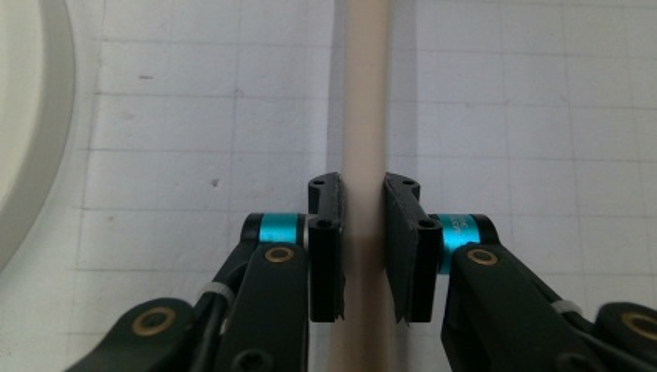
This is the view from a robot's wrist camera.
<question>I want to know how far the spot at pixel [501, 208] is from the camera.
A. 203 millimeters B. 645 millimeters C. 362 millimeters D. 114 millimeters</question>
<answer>D</answer>
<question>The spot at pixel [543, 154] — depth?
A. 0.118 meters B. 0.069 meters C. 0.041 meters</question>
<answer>A</answer>
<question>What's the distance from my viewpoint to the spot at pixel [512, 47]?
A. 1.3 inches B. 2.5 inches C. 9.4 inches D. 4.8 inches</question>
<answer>D</answer>
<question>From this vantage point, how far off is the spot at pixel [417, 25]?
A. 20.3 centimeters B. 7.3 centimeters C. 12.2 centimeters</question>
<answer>C</answer>
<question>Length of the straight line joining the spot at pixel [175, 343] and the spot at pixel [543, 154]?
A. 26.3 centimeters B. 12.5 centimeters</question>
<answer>B</answer>
